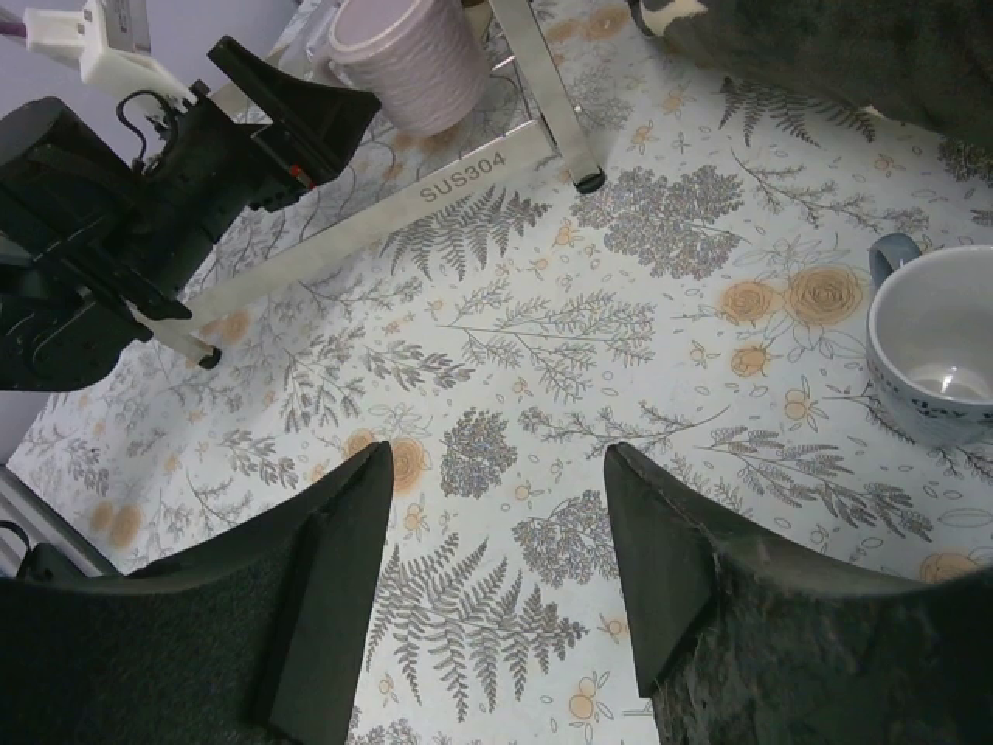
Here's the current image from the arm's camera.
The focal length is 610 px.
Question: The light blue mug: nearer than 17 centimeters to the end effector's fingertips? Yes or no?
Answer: No.

